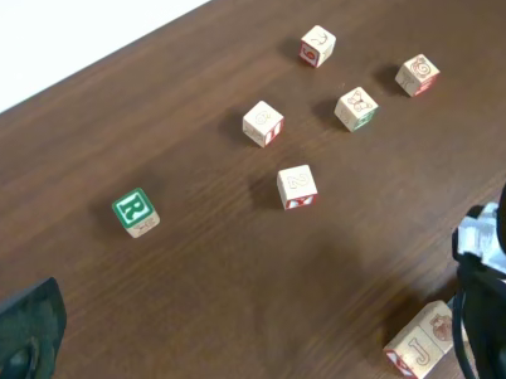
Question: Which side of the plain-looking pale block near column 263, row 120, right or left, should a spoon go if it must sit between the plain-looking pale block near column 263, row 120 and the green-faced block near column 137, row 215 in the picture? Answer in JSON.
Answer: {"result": "left"}

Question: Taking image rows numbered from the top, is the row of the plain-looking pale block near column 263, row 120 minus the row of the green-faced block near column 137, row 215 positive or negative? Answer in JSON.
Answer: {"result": "negative"}

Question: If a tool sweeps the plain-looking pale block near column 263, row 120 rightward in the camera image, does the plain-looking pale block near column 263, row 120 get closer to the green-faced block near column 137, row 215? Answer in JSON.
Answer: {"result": "no"}

